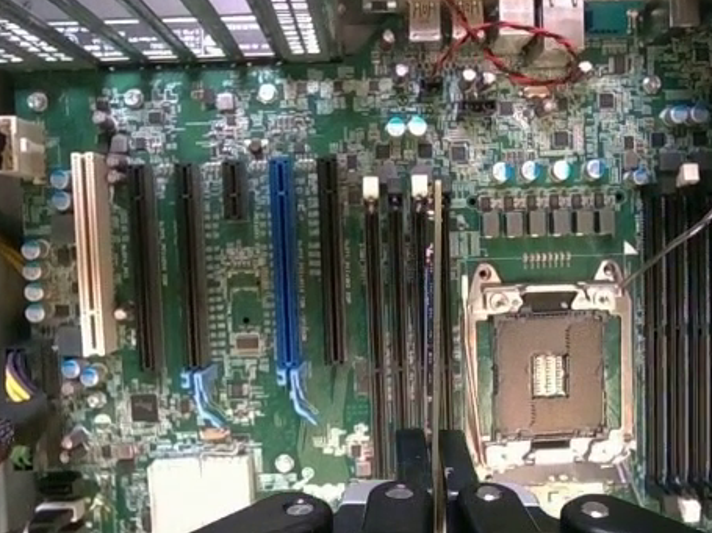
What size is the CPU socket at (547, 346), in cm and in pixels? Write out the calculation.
Real size ~ 8.2 cm
Opposite edges: (546, 283), (551, 463)
Apparent size = sqrt((551 - 546)**2 + (463 - 283)**2) = 180 px
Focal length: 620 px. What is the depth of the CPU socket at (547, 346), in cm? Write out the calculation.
Depth = focal length * real size / apparent size = 620 * 8.2 / 180 = 28.2 cm
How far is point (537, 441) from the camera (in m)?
0.278
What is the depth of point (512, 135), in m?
0.274
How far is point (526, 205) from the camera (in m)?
0.275
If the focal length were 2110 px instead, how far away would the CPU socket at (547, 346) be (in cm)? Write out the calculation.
Depth = focal length * real size / apparent size = 2110 * 8.2 / 180 = 96.1 cm
